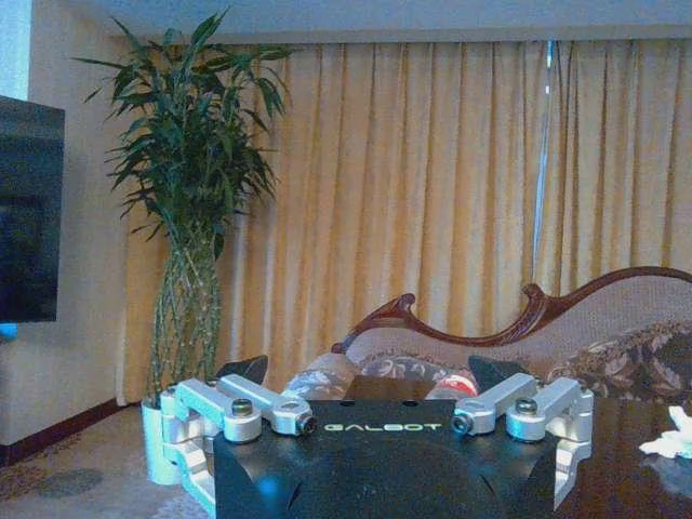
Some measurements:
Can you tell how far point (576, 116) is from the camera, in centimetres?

It's 237.8 centimetres away.

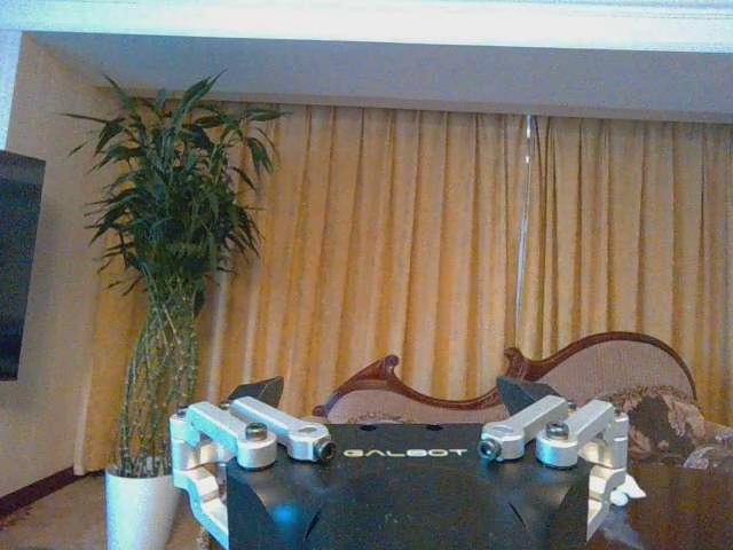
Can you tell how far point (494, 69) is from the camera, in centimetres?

It's 212.4 centimetres away.

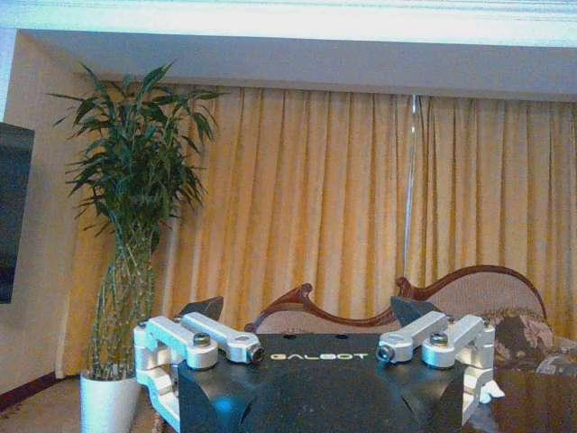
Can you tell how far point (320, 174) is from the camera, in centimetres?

It's 264.6 centimetres away.

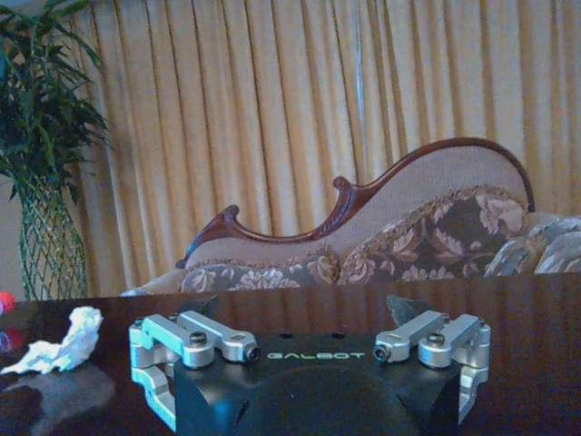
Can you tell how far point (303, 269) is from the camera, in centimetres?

It's 150.5 centimetres away.

